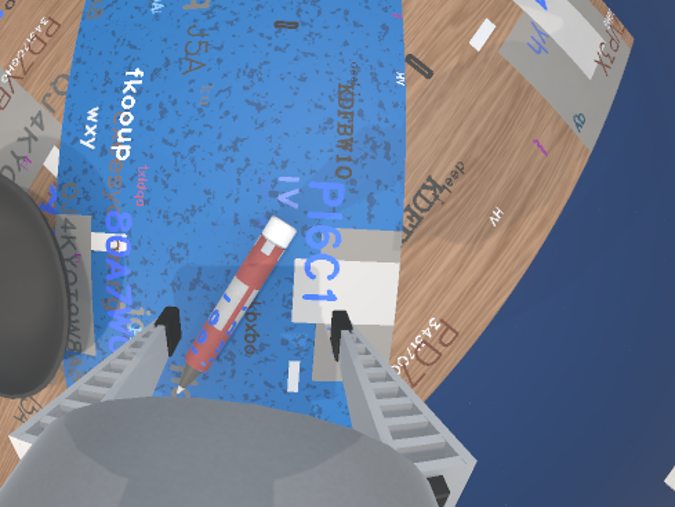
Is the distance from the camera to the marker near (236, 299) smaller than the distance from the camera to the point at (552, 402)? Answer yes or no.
yes

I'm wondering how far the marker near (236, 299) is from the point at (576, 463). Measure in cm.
145.3

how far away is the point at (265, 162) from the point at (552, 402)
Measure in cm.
115.3

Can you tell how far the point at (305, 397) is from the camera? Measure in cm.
21.2

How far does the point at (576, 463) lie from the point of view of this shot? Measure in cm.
101.1

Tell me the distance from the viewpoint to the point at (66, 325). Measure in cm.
15.6

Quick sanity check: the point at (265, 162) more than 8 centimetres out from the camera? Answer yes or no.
yes

